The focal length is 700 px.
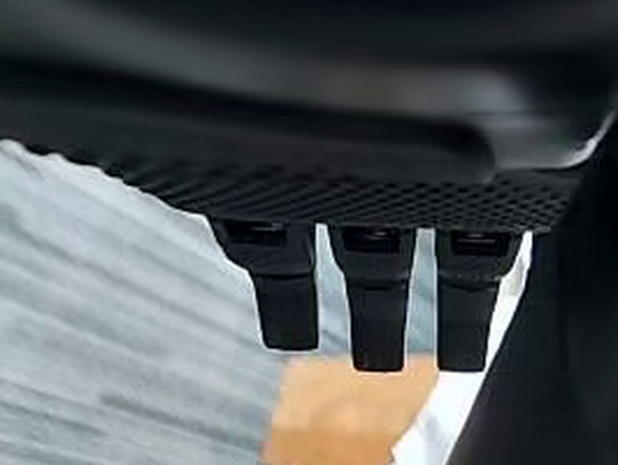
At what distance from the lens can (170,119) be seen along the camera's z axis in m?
0.064

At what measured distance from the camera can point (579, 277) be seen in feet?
0.192

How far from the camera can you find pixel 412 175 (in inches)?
2.57

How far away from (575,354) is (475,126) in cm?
2.0

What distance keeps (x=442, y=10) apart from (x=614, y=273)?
0.079 feet

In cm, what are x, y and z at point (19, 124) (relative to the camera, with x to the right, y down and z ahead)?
(-2.4, -0.9, 6.9)

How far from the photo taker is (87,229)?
0.813 meters

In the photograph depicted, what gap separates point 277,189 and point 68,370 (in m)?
0.747

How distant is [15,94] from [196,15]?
19 millimetres

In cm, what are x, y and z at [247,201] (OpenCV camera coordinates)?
(-0.7, -0.3, 9.1)

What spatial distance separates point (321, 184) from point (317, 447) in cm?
82.9

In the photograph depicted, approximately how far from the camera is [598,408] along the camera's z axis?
5.3 centimetres

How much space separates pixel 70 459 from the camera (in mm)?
766

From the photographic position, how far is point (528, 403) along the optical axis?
59 millimetres

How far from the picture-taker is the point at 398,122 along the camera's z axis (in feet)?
0.192

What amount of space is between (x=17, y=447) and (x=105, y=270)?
0.656ft

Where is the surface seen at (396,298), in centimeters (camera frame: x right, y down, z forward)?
(2.1, 1.6, 17.1)

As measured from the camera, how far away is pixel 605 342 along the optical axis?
0.054 meters
